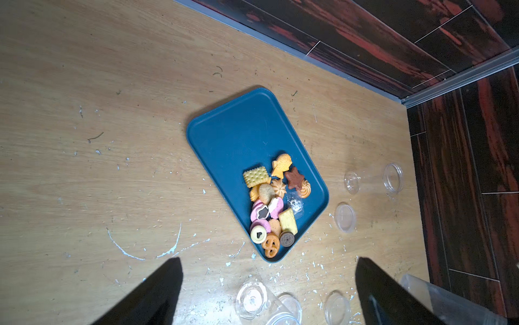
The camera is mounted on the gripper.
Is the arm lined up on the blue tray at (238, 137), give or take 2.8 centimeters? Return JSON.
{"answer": false}
